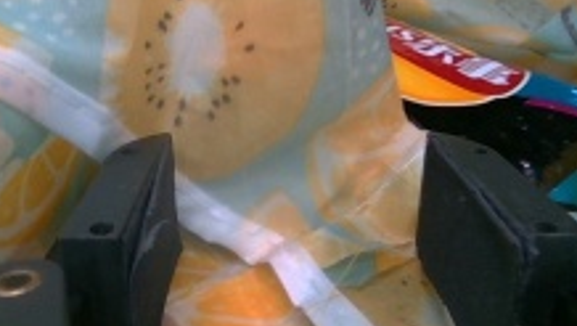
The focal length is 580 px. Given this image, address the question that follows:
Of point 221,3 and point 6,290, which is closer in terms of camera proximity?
point 6,290

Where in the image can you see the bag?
(464,75)

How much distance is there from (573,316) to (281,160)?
0.171 ft

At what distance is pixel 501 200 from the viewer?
79 mm

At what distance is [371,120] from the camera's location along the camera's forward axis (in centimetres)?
11.1

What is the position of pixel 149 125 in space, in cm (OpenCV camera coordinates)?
(-2.4, -0.6, 9.8)

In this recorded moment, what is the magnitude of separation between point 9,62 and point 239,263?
50 millimetres

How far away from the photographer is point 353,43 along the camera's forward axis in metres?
0.106

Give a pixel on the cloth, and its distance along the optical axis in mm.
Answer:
(213, 25), 99 mm

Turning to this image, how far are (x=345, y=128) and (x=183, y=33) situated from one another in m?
0.035

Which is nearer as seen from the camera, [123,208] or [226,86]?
[123,208]

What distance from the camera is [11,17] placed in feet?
0.294

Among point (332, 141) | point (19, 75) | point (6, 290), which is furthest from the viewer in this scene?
point (332, 141)

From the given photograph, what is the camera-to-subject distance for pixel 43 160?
0.291ft

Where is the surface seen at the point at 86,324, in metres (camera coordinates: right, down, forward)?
(-0.025, 0.020, 0.070)

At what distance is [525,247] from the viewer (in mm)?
71

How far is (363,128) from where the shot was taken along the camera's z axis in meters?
0.111

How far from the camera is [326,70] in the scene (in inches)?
4.09

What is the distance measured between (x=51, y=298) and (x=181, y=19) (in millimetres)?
54
